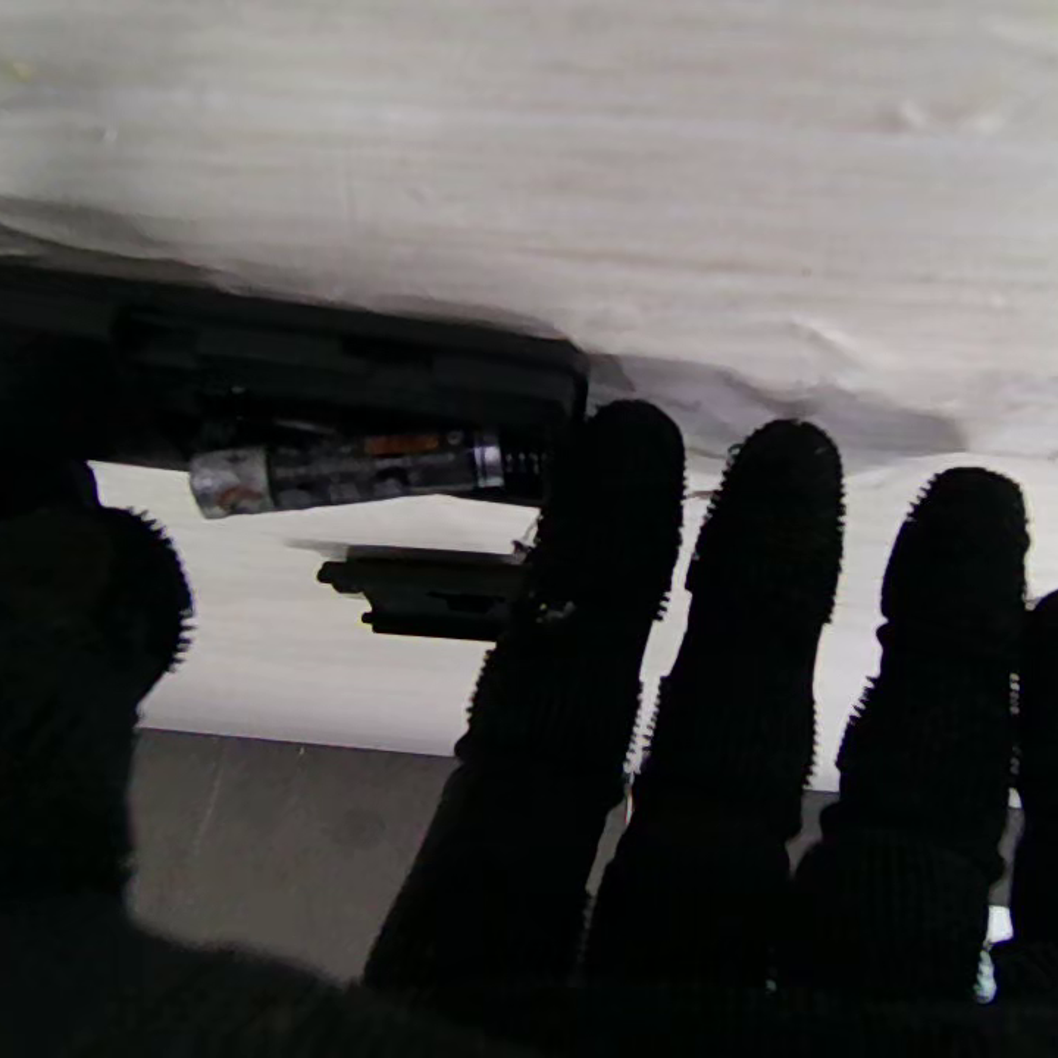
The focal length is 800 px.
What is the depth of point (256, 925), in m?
0.477
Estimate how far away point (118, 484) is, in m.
0.148
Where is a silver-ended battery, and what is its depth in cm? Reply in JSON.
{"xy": [406, 465], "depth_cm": 10.7}
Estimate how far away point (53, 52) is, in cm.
7.2
